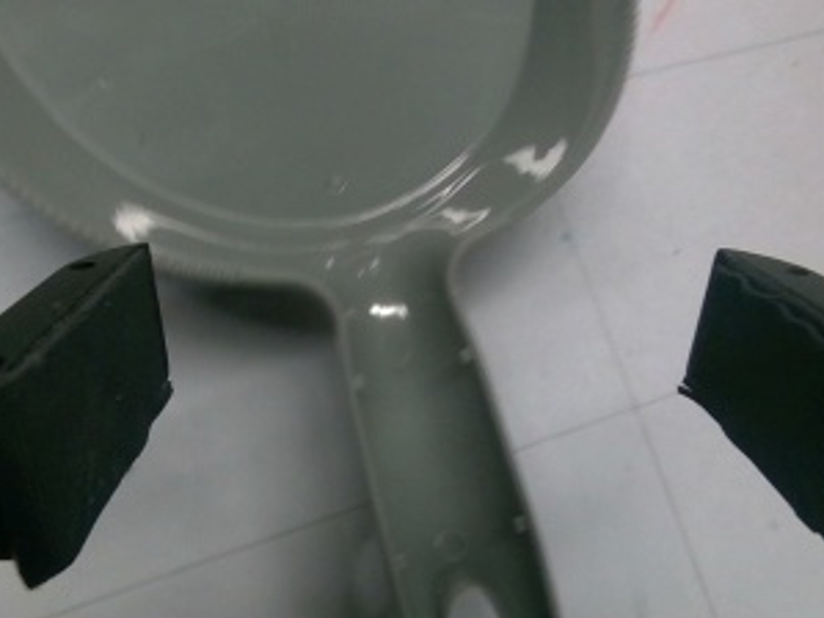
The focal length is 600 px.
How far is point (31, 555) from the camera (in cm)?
6.6
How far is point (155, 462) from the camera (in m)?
0.140
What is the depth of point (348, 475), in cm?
14.6
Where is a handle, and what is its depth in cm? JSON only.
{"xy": [445, 495], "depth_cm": 12.0}
